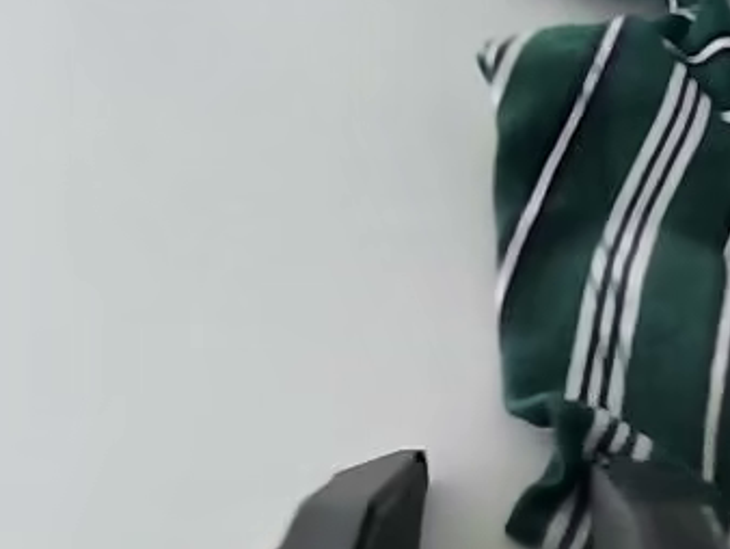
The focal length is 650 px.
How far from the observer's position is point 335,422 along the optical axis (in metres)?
0.11

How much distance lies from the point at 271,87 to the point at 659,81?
8.3 cm

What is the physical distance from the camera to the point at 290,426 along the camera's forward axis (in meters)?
0.11

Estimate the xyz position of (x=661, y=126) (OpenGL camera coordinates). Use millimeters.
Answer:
(55, 28, -122)

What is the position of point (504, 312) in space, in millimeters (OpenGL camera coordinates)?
(24, -6, -113)

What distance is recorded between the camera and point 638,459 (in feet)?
0.28

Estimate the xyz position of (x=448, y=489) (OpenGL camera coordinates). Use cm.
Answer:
(1.3, -3.4, -10.1)

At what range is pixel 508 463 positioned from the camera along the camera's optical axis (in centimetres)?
10.2

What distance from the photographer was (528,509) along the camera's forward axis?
9.6 centimetres

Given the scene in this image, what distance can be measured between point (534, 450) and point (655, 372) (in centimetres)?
2.4

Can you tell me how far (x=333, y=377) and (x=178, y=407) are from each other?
0.03m

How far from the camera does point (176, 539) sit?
0.10 m

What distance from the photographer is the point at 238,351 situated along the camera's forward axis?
11.8 centimetres

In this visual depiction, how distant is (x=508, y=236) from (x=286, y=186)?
1.91 inches

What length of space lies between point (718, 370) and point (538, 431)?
3.1cm

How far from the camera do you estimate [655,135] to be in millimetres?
120

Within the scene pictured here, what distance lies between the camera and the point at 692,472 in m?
0.09

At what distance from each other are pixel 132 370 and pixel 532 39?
3.67 inches
